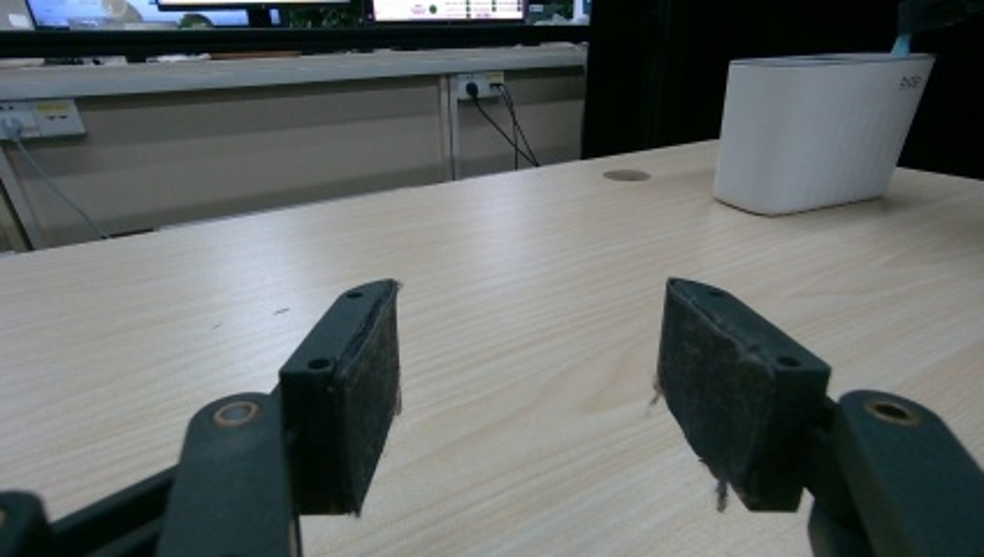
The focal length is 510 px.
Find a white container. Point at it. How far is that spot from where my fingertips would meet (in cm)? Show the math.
Where the fingertips would meet: at (535, 312), depth ≈ 11.4 cm
White container: at (818, 110), depth ≈ 35.9 cm
Ahead = object depth - fingertip depth = 35.9 - 11.4 = 24.5 cm
Right of the fingertips ≈ 22.4 cm
Down from the fingertips ≈ -12.9 cm
Straight-line distance = √(ahead² + right² + down²) = √(24.5² + 22.4² + (-12.9)²) = 35.6 cm
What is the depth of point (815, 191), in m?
0.393
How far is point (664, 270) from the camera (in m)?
0.312
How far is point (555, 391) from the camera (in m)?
0.209
